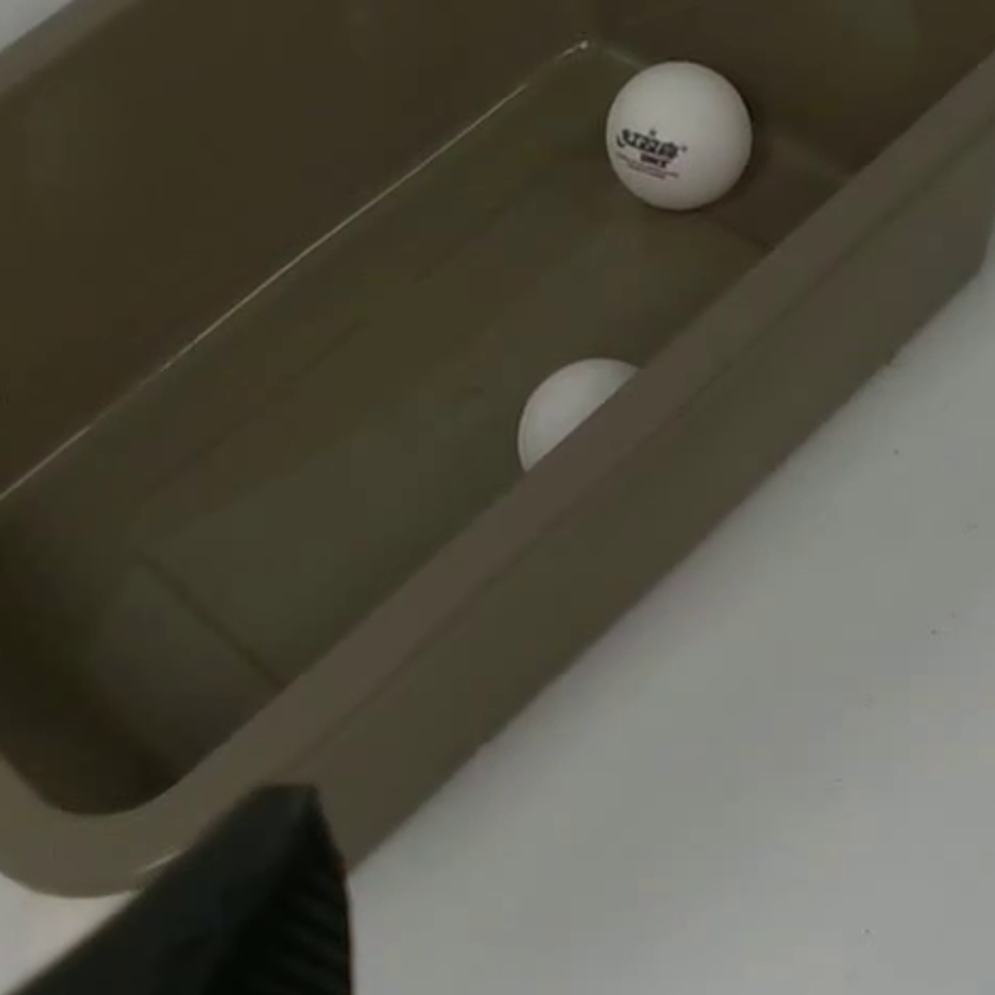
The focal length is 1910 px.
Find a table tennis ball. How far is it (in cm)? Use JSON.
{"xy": [679, 115], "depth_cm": 51.0}
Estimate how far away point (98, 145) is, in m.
0.49
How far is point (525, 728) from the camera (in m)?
0.45
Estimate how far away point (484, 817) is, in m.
0.43
